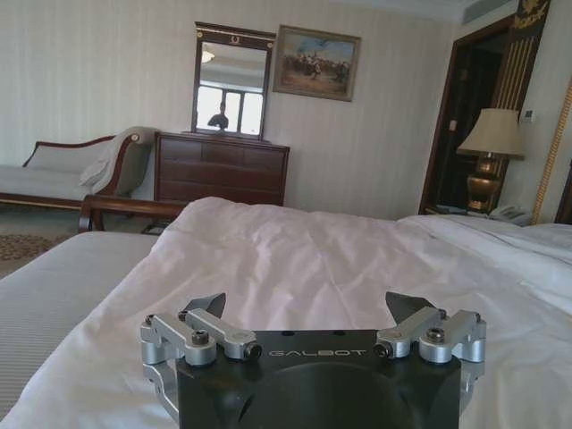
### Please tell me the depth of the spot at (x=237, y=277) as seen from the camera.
82.5 centimeters.

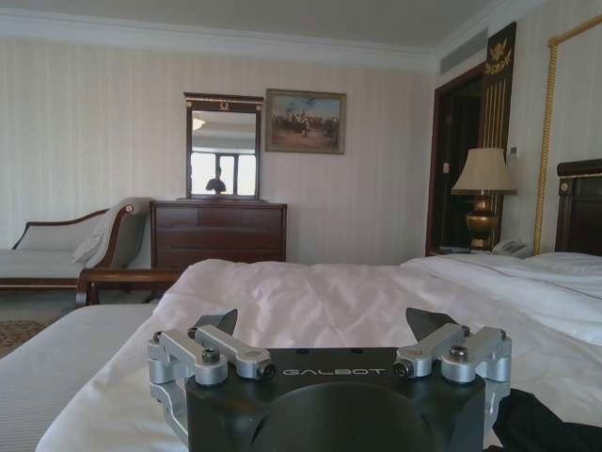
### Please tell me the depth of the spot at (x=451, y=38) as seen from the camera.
348.1 centimeters.

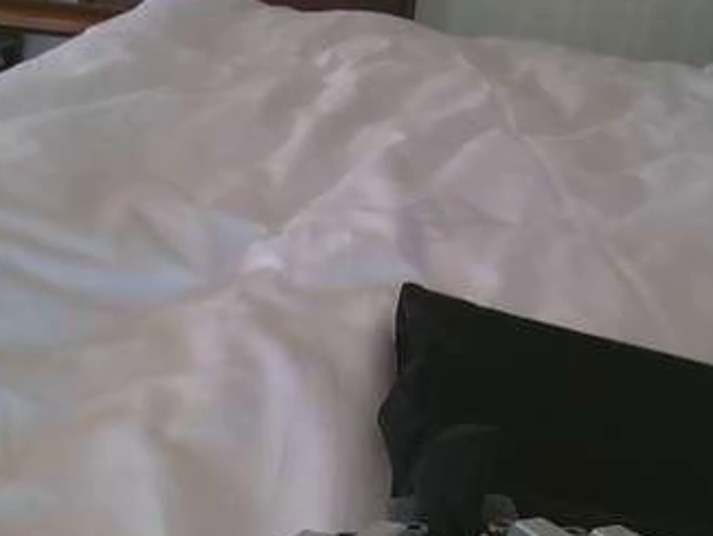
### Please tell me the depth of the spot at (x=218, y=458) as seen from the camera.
29.4 centimeters.

